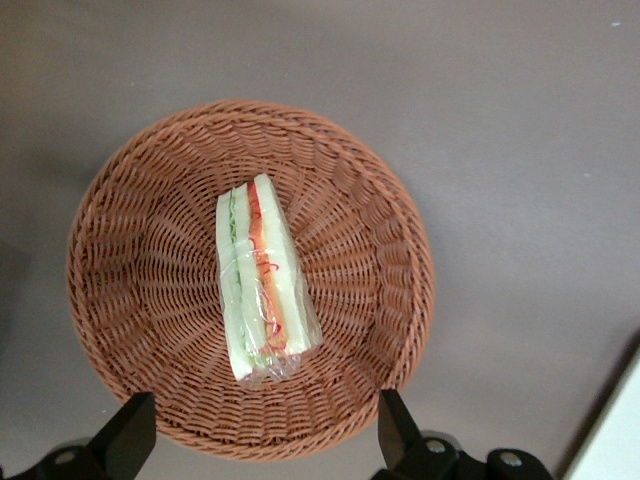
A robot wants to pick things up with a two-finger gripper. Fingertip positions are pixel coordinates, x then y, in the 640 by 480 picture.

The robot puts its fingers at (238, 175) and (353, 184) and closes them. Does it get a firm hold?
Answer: No

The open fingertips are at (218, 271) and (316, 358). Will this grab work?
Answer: No

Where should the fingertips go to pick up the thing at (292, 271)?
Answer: [[203, 304], [333, 325]]

